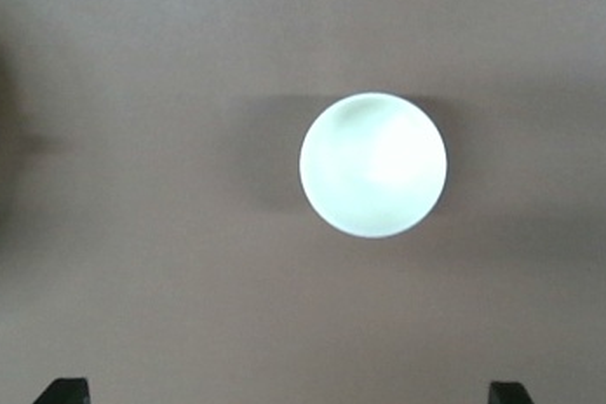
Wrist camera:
Side to side, the width of the white plastic cup is about 8 centimeters.
The white plastic cup sits 43 centimeters from the camera.
